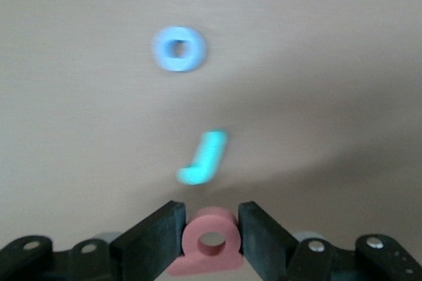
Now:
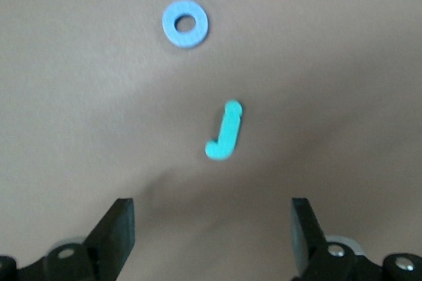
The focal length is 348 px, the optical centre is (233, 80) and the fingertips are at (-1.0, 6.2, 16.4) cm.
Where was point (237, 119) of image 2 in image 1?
[216, 147]
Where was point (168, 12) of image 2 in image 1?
[165, 37]
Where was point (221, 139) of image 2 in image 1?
[196, 165]
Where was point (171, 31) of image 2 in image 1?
[165, 55]
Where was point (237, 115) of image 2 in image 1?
[217, 144]
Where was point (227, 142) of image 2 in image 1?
[202, 169]
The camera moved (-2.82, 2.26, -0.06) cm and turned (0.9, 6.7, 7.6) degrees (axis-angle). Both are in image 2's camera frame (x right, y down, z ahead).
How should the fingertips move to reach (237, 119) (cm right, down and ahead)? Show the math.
Same point in image 1: (216, 147)
Lens distortion: small
Corrected for the turn = (216, 147) rotated by (-0.9, -6.7, -7.6) degrees = (184, 158)
Parallax in x = 184 - 237 = -53 px
Pixels from centre = 184 - 233 = -49 px
Depth = (focal length · move right - pixels from centre · move ahead) / parallax = (348 · (-2.82) - (-49) · (-0.06)) / (-53) = (-981.36 - 2.94) / (-53) = -984.3 / (-53) = 18.6 cm
Right of the camera = (x - centre x) · depth / focal length = (237 - 233) · 18.6 / 348 = 0.2 cm
Down from the camera = (y - centre y) · depth / focal length = (119 - 80) · 18.6 / 348 = 2.1 cm
From the fingertips = (right, down, depth) - fingertips = (0.2, 2.1, 18.6) - (-1.0, 6.2, 16.4) = (1.2, -4.1, 2.2) cm
Is that point where the fingertips would close? no
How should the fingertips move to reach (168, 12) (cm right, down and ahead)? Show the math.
Same point in image 1: (165, 37)
Lens distortion: small
Corrected for the turn = (165, 37) rotated by (-0.9, -6.7, -7.6) degrees = (117, 54)
Parallax in x = 117 - 168 = -51 px
Pixels from centre = 117 - 233 = -116 px
Depth = (focal length · move right - pixels from centre · move ahead) / parallax = (348 · (-2.82) - (-116) · (-0.06)) / (-51) = (-981.36 - 6.96) / (-51) = -988.32 / (-51) = 19.4 cm
Right of the camera = (x - centre x) · depth / focal length = (168 - 233) · 19.4 / 348 = -3.6 cm
Down from the camera = (y - centre y) · depth / focal length = (12 - 80) · 19.4 / 348 = -3.8 cm
From the fingertips = (right, down, depth) - fingertips = (-3.6, -3.8, 19.4) - (-1.0, 6.2, 16.4) = (-2.6, -10.0, 3.0) cm
Is that point where the fingertips would close? no
